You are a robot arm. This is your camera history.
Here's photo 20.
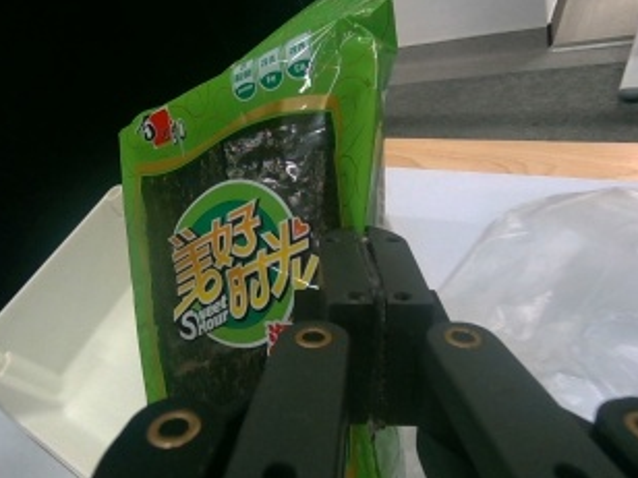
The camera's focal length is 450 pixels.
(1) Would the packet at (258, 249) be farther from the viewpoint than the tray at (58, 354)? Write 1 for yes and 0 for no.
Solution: 0
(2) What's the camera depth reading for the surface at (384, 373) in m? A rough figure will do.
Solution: 0.08
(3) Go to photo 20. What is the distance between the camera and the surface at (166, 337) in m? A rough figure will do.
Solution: 0.17
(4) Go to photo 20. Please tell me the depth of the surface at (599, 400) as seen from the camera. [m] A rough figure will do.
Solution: 0.23
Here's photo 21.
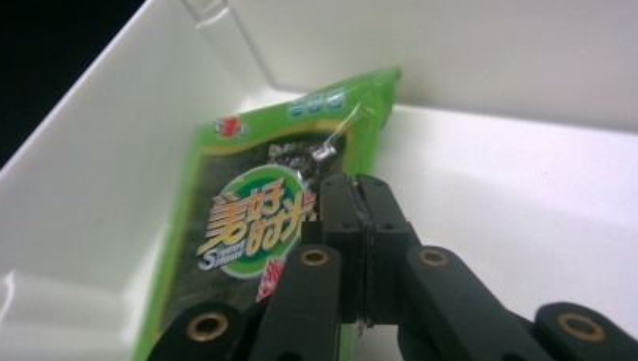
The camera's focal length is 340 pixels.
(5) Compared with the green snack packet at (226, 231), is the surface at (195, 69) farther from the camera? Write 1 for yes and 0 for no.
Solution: 1
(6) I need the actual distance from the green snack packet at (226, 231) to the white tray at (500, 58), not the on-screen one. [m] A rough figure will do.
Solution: 0.14
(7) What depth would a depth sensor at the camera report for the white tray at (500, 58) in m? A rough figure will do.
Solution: 0.14
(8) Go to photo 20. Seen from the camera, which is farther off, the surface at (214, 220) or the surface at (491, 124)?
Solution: surface at (491, 124)
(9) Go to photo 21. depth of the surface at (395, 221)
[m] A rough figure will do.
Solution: 0.08
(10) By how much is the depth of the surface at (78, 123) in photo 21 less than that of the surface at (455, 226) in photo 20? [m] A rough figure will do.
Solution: 0.19
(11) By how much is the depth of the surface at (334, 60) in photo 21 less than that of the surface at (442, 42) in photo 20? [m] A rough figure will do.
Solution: 1.61
